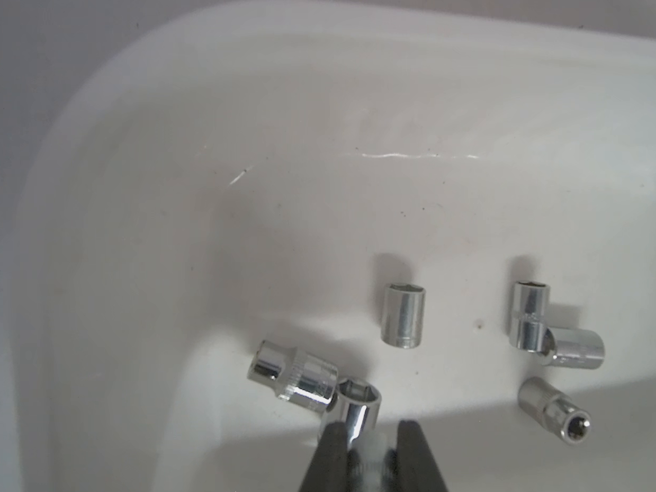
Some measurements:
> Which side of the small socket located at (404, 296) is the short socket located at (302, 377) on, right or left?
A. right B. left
B. left
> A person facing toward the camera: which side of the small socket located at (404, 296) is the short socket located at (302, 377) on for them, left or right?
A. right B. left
A. right
